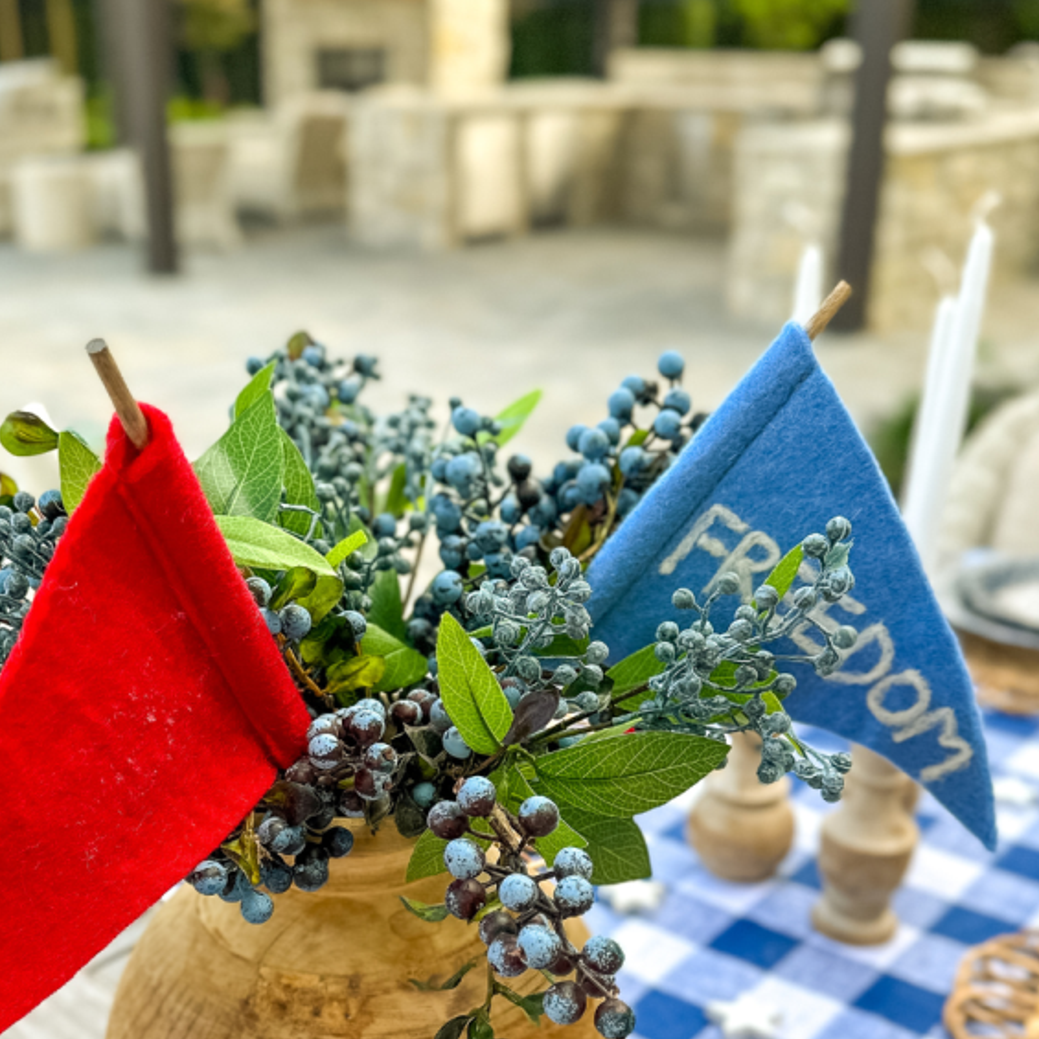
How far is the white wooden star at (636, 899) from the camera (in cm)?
113.1
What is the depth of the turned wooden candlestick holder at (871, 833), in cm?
108.1
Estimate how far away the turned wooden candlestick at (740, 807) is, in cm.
116.2
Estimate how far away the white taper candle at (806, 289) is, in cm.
101.6
